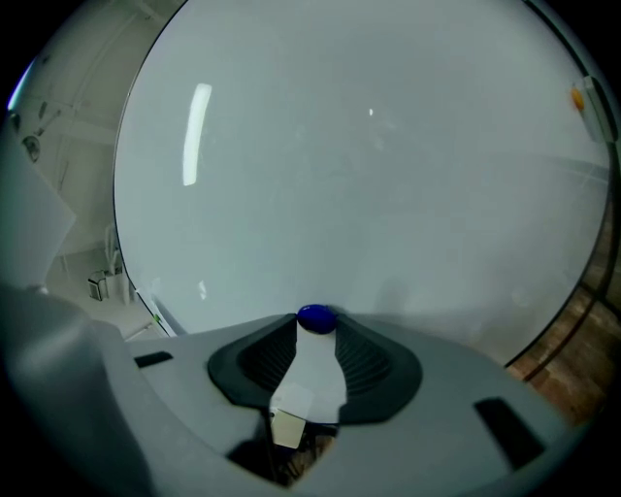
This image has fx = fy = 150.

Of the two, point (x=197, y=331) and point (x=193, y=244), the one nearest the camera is point (x=193, y=244).
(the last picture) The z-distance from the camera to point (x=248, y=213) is 10.0 centimetres.
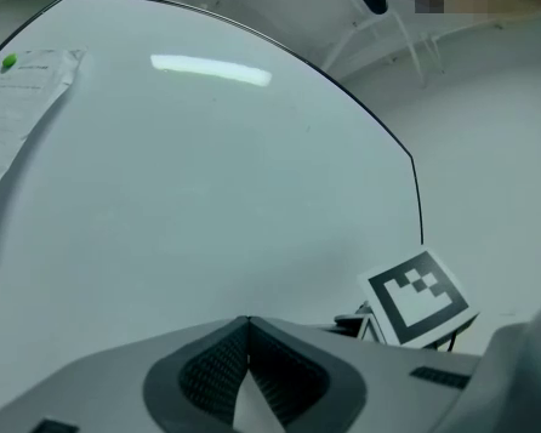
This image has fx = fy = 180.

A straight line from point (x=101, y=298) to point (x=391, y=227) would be 55.1 centimetres long.
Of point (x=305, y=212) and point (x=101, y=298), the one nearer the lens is point (x=101, y=298).
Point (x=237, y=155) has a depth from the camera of 23.3 centimetres.
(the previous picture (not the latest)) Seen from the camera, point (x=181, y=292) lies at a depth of 16.6 centimetres.
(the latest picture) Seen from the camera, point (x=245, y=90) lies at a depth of 26.5 centimetres.
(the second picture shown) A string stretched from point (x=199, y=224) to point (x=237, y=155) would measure 10.5 centimetres.
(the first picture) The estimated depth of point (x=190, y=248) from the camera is 12.5 centimetres.
